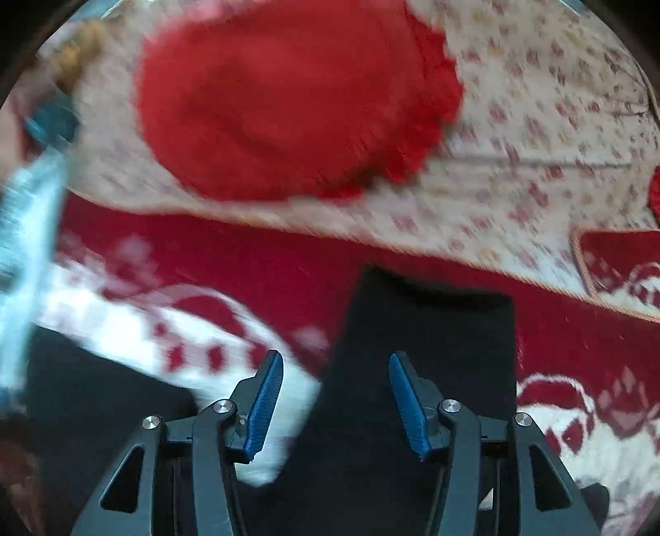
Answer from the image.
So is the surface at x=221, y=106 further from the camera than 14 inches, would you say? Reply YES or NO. NO
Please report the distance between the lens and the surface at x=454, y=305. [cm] 16.4 centimeters
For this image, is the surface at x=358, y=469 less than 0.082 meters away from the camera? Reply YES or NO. NO
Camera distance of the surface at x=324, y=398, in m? 0.139 meters
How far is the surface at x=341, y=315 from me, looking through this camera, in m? 0.169 meters
